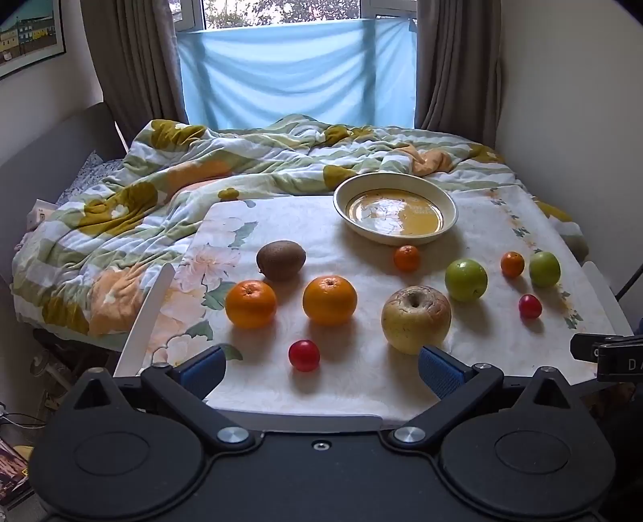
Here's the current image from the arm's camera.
[request] open gripper how much for the kiwi?
[A] 0.108 metres
[B] 0.062 metres
[reply] [B] 0.062 metres
[request] From the kiwi at (280, 259), how far is the cream bowl at (356, 185)?
[A] 0.142 metres
[B] 0.227 metres
[reply] [B] 0.227 metres
[request] What distance is the flowered blanket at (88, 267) from the camera at?
[A] 1.370 metres
[B] 0.697 metres
[reply] [B] 0.697 metres
